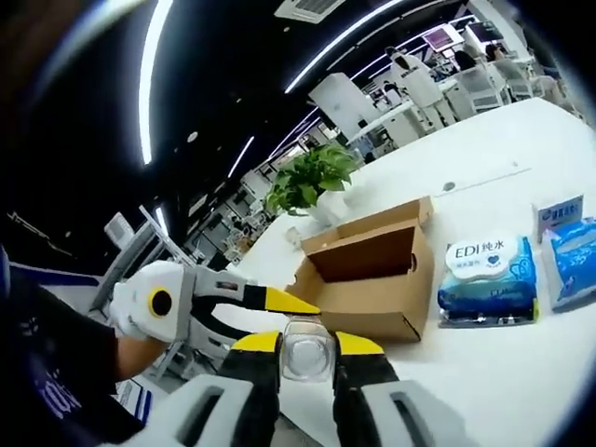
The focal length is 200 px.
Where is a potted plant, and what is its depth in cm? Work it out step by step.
Location: (319, 171)
Edges: (282, 168), (335, 190)
Size in pixels = sqrt((335 - 282)^2 + (190 - 168)^2) = 57 px
Actual size ≈ 19.6 cm
Depth = focal length * actual size / size in pixels = 200 * 19.6 / 57 = 68.8 cm
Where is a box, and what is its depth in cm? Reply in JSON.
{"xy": [367, 270], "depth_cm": 40.4}
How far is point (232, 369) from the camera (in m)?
0.059
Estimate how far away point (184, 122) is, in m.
2.227
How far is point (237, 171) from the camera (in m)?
5.637
